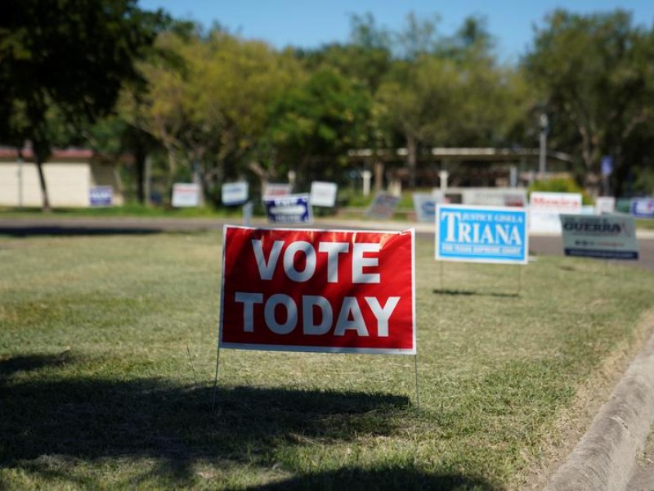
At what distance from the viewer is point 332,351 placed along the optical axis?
5922 mm

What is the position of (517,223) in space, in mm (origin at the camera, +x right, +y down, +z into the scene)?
(2809, -320, 12947)

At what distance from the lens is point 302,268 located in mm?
5937

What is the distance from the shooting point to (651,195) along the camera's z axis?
7920 cm

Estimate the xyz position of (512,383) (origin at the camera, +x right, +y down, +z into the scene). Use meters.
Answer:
(1.48, 1.10, 7.01)

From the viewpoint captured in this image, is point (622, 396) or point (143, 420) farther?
point (622, 396)

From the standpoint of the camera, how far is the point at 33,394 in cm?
629

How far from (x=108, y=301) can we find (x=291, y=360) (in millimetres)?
4156

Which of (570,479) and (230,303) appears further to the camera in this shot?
(230,303)

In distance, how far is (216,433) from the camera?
5.34m

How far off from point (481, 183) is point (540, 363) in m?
63.6

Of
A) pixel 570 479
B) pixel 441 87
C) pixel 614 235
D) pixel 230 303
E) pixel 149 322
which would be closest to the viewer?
pixel 570 479

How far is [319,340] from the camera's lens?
5931 millimetres

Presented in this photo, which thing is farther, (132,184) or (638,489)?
(132,184)

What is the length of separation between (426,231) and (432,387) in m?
23.8

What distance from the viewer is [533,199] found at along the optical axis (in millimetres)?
27100

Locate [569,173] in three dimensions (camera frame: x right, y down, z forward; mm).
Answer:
(19285, -5757, 69624)

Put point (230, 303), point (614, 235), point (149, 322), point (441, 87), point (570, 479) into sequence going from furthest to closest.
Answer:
point (441, 87)
point (614, 235)
point (149, 322)
point (230, 303)
point (570, 479)

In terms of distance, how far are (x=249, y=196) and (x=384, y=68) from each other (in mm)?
28057

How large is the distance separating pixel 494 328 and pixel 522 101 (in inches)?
1905

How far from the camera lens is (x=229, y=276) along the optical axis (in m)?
6.02

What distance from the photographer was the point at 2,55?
67.7 feet

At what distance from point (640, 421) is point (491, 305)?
5.02 meters
